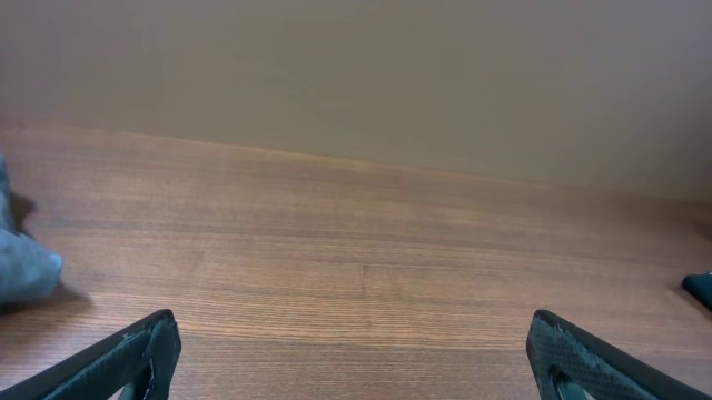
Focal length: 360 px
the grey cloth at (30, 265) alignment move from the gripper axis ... 22.8 cm to the left; 7.9 cm down
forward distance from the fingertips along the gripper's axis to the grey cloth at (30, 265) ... 13.4 cm
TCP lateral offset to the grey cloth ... 22.8 cm to the left
